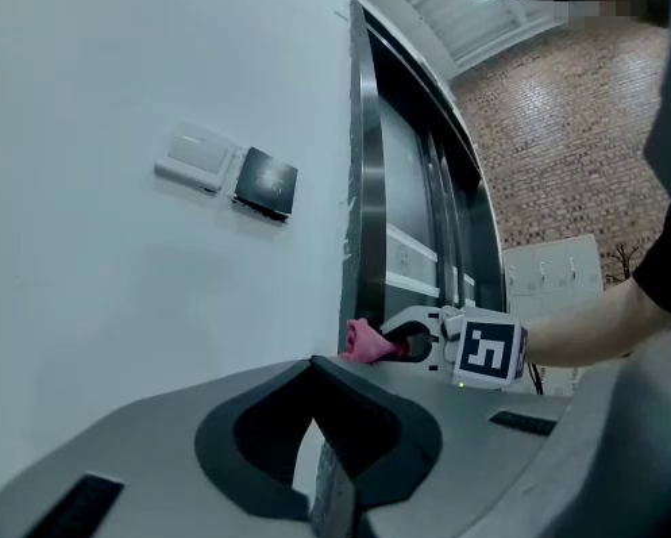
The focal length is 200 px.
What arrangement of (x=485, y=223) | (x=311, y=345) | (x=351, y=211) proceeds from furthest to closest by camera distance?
(x=485, y=223) → (x=351, y=211) → (x=311, y=345)

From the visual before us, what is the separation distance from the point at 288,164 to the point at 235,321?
0.24 metres

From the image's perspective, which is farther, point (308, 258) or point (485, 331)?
point (308, 258)

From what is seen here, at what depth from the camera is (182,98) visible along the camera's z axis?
0.606ft

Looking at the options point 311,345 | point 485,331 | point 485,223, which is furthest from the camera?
point 485,223

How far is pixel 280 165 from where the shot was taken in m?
0.28

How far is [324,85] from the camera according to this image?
390 mm

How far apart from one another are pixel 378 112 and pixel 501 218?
2560 millimetres

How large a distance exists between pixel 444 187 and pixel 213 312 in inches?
61.73

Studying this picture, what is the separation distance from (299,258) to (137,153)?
260 mm

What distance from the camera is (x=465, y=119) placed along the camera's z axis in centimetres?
269.9

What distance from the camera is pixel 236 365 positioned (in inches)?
8.62

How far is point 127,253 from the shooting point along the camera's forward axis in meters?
0.15

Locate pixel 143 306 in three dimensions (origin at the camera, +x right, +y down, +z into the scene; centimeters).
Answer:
(-19.7, 4.5, 16.0)

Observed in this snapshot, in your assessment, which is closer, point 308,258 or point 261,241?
point 261,241

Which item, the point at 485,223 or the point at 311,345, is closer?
the point at 311,345

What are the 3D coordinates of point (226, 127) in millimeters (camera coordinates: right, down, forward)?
(-158, -207, 231)

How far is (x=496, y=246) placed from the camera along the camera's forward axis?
1662 mm

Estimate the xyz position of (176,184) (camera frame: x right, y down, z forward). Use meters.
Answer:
(-0.190, -0.098, 0.187)

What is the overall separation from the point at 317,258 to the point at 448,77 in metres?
5.27

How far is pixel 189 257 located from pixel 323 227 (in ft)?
0.67

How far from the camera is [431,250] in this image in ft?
3.48

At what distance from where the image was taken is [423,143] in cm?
128.8
